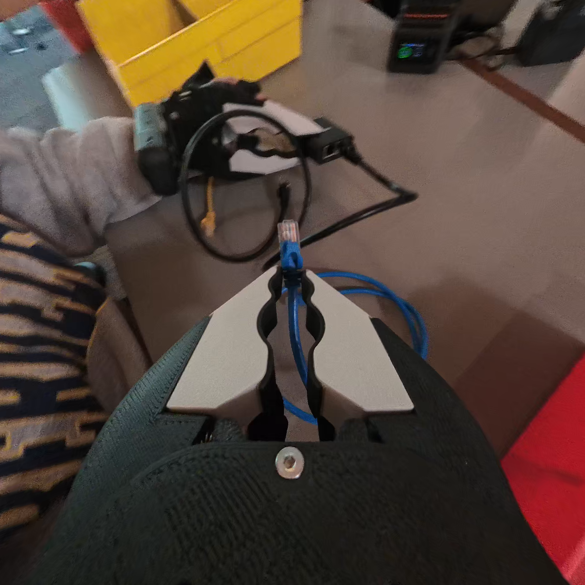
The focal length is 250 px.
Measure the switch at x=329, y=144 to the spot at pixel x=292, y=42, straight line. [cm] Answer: 27.9 cm
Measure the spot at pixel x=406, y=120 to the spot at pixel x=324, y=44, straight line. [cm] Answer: 22.4 cm
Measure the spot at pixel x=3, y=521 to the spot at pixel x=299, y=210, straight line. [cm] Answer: 38.0 cm
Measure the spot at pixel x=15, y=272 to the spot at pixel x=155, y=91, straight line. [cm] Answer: 29.7 cm
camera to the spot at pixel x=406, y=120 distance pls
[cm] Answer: 34.7 cm
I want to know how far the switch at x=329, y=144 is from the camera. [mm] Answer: 259 mm
